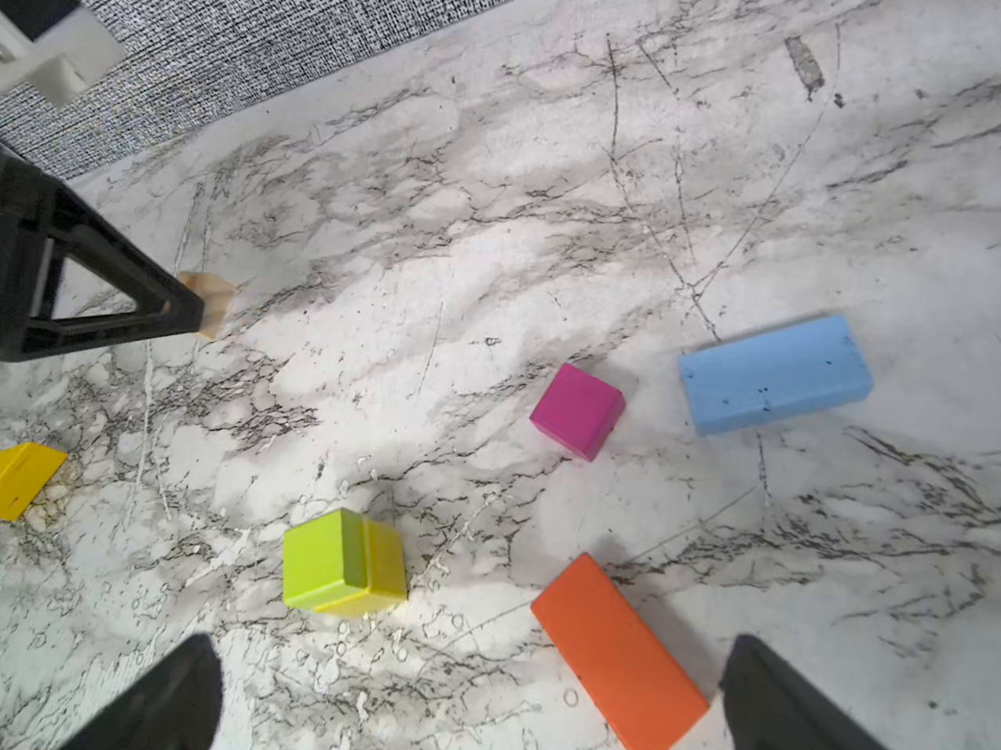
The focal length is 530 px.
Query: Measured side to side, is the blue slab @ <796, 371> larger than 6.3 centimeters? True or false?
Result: False
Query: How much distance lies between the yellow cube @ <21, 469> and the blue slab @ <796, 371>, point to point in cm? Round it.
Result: Around 49 centimeters
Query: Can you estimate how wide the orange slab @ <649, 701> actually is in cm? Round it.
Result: Around 3 centimeters
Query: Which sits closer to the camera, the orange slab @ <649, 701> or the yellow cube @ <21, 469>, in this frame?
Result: The orange slab
